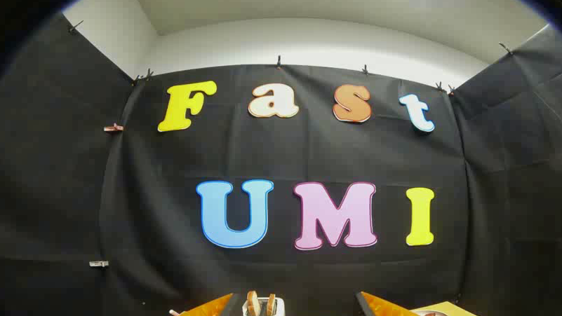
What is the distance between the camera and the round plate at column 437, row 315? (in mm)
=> 461 mm
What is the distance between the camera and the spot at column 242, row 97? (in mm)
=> 1102 mm
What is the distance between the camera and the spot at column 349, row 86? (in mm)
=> 1188 mm
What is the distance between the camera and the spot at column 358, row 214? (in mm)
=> 871 mm
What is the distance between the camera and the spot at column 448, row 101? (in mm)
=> 1226 mm
